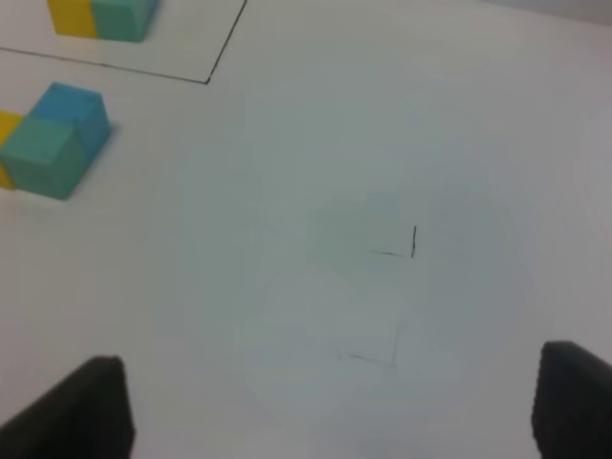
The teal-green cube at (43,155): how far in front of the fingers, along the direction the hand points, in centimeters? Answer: 30.8 cm forward.
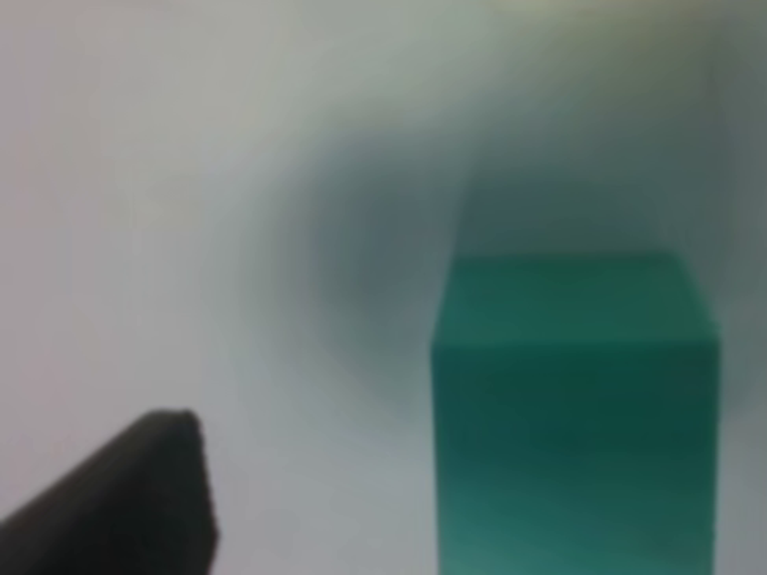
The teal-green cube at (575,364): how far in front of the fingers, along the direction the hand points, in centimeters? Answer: 1.3 cm forward.
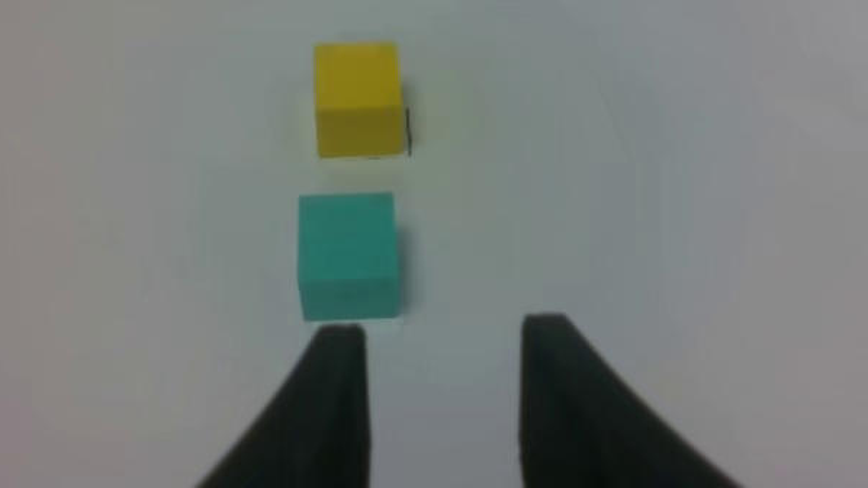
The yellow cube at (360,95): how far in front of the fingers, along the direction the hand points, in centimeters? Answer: 28.4 cm forward.
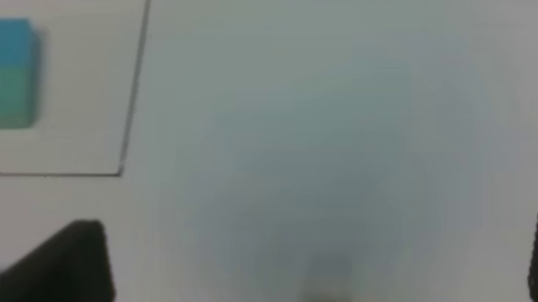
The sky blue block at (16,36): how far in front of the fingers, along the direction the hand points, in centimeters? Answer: 33.9 cm forward.
